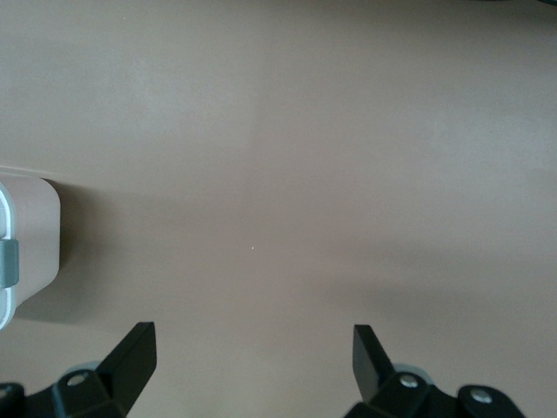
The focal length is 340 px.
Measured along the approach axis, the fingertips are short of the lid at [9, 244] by 0.266 m.
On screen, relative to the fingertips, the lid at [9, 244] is higher.
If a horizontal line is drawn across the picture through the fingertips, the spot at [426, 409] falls below it.
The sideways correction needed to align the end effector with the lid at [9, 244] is 0.334 m to the left.
